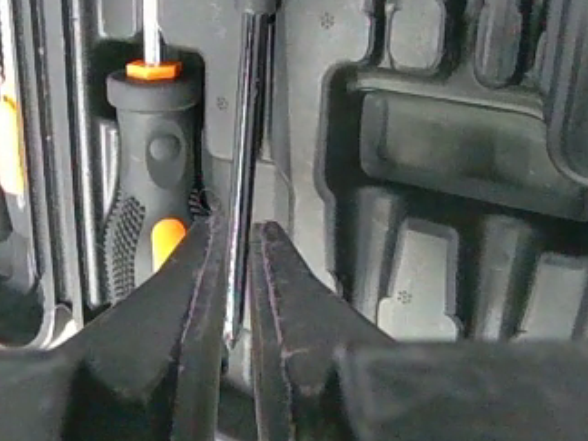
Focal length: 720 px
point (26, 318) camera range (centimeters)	26.2
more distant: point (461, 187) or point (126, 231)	point (126, 231)
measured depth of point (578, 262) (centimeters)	14.7
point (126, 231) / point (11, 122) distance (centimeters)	5.3
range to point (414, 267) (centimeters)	16.6
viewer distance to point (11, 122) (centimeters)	20.9
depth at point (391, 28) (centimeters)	14.6
